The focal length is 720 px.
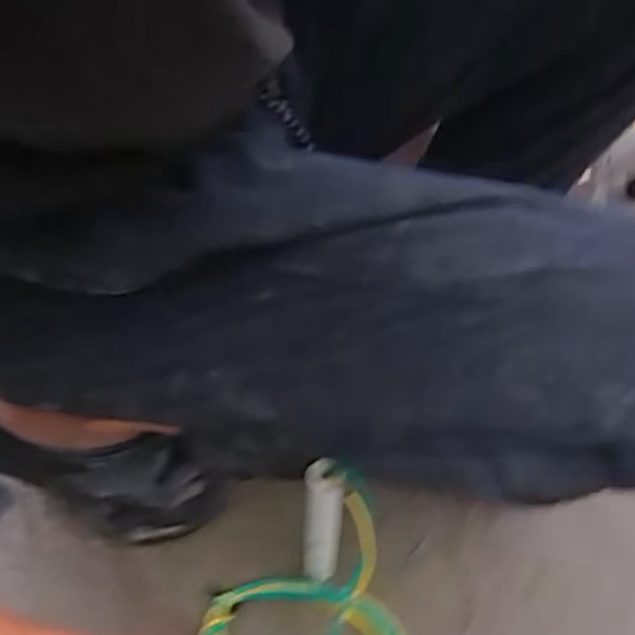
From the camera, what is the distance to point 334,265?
365mm

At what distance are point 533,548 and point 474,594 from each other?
0.206 feet

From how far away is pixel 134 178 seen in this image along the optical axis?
13.17 inches

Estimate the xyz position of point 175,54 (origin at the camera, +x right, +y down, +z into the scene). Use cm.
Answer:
(-6.6, -12.0, 33.8)

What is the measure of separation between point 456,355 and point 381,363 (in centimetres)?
3.8

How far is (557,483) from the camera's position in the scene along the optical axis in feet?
1.338

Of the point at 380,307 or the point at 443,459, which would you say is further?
the point at 443,459

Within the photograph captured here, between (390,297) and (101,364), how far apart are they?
0.515 ft

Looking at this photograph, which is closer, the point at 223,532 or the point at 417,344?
the point at 417,344

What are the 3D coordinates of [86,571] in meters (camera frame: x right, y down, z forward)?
(-0.190, 0.209, 0.567)

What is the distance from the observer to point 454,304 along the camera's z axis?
36.6 cm

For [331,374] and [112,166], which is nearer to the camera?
[112,166]

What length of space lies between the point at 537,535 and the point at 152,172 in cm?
43.3

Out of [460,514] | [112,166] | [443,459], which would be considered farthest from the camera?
[460,514]

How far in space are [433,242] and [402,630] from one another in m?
0.318

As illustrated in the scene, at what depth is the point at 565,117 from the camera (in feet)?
1.647

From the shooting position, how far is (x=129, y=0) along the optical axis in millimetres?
324

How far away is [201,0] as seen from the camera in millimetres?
341

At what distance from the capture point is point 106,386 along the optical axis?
39.0 cm

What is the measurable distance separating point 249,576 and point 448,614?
158 mm

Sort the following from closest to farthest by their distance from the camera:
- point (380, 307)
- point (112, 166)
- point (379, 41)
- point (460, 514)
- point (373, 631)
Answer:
point (112, 166)
point (380, 307)
point (379, 41)
point (373, 631)
point (460, 514)

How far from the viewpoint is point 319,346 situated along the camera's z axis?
374 millimetres

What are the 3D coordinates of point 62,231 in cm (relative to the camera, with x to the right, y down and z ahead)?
(-11.6, -3.9, 32.6)
